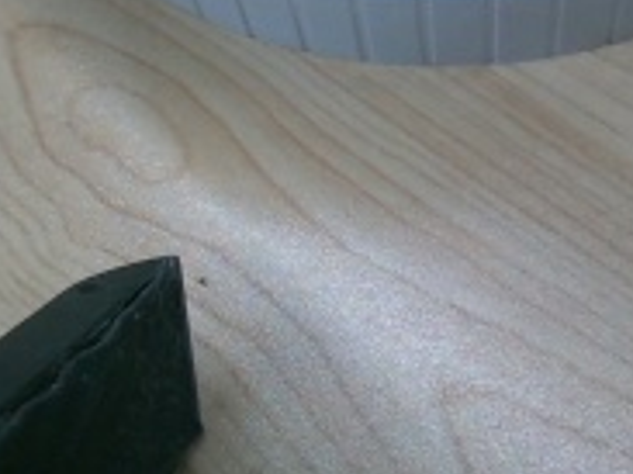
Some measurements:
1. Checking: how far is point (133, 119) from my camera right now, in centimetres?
12.8 cm.
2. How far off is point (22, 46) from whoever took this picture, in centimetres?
14.0 cm.
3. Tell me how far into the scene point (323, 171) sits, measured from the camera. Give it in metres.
0.117 m.
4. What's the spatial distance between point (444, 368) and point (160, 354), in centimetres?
3.7 cm.
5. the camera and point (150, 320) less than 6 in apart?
Yes.
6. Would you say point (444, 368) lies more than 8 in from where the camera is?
No.
